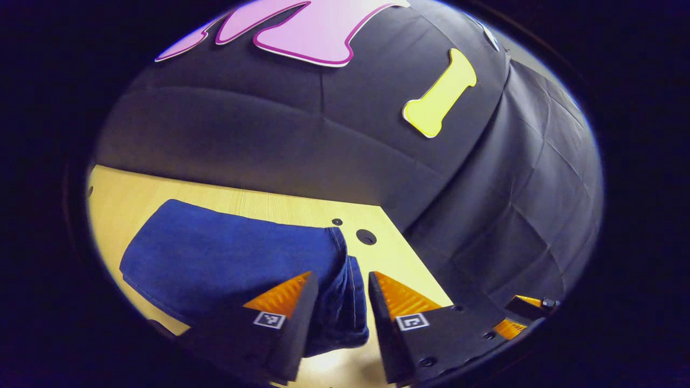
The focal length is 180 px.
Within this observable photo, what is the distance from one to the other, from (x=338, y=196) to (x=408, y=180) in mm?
205

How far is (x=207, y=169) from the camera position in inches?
10.51

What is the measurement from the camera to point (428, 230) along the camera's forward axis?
2.016 ft

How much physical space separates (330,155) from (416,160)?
22.6 cm

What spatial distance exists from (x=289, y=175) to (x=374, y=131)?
204 mm

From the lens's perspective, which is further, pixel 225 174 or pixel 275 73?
pixel 225 174

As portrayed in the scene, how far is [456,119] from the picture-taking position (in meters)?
0.326

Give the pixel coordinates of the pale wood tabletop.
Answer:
(161, 196)

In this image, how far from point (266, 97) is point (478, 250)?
0.807 metres

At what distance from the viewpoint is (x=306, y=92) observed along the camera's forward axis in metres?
0.213

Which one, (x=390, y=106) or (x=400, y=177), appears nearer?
(x=390, y=106)

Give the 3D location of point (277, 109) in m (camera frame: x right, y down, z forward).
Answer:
(-0.104, -0.156, 0.224)

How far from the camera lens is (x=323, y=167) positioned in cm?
35.6

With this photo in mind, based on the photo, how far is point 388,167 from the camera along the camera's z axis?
1.326ft

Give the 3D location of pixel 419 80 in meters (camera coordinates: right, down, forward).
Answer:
(0.142, -0.251, 0.229)

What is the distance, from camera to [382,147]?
349 mm

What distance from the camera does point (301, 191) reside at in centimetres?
40.3

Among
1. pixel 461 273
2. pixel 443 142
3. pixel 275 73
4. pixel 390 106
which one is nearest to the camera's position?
pixel 275 73
